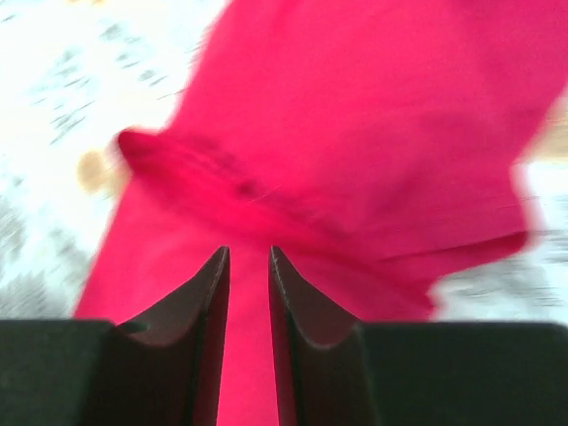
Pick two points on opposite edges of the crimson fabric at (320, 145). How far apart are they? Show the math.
Real size ≈ 21.4 cm
Edges: (202, 57), (478, 264)
Apparent size = sqrt((478 - 202)^2 + (264 - 57)^2) = 345 px
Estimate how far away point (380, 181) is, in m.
0.20
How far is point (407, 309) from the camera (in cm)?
20.2
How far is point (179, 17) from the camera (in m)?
0.30
